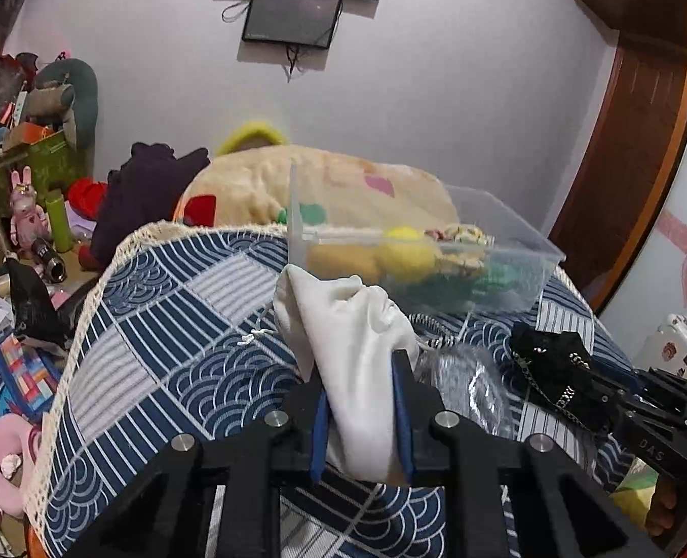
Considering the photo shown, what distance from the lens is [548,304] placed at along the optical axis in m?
0.287

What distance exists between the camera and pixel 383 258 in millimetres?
214

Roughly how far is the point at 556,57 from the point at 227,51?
1921 mm

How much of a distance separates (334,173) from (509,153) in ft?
4.998

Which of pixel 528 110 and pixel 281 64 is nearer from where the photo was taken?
pixel 281 64

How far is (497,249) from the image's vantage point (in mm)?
228

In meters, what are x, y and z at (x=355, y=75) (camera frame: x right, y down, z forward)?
(0.042, -0.980, 1.267)

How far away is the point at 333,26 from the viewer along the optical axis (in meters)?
1.034

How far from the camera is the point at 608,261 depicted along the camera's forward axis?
4.879 feet

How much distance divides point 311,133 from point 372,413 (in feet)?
5.058

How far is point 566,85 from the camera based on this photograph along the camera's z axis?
137.4 cm

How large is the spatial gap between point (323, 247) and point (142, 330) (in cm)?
15.6

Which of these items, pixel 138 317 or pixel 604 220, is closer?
pixel 138 317

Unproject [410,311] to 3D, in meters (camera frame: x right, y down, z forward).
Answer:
(0.056, 0.027, 0.255)

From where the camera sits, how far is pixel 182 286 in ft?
0.823

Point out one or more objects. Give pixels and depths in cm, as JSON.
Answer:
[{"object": "cream drawstring fabric pouch", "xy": [353, 319], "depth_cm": 12.7}]

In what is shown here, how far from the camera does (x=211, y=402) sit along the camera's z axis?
0.172m

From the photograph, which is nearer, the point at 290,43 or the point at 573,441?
the point at 573,441
